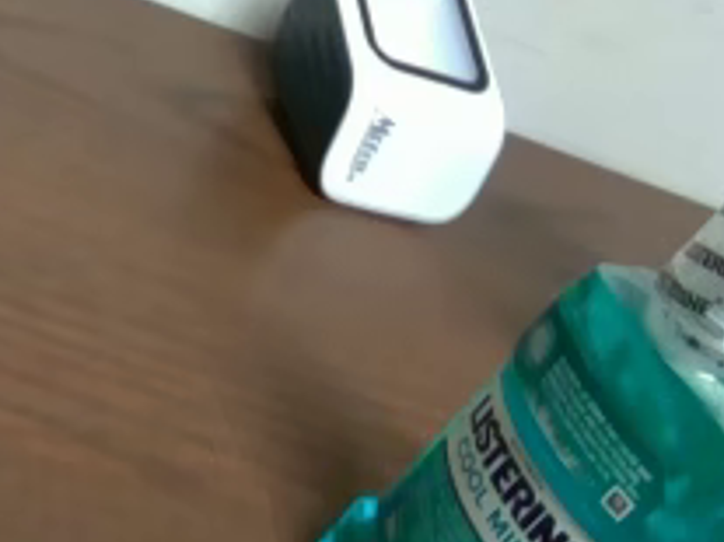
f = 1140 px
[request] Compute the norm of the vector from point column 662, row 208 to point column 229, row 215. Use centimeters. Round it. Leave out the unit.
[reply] 36
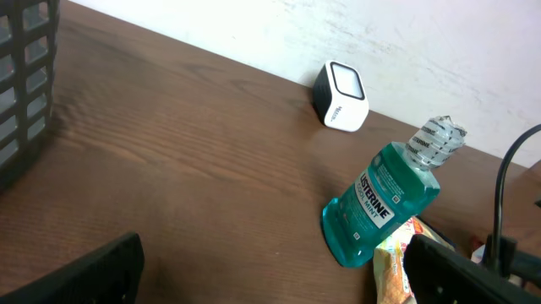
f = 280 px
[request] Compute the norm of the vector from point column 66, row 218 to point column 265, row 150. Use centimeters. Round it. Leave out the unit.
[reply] 24
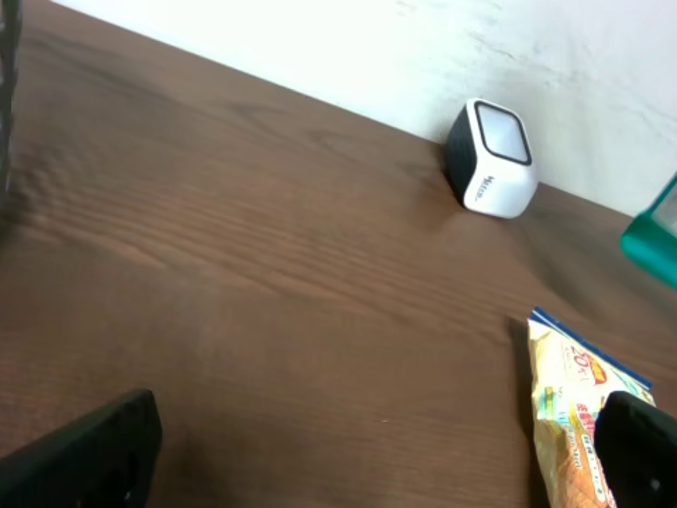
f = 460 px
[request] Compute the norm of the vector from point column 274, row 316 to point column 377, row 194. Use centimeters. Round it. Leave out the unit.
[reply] 21
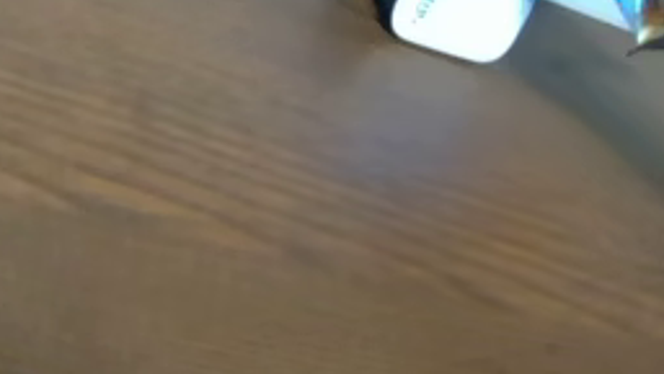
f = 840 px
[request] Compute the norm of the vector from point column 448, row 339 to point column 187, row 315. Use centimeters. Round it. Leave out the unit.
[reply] 12
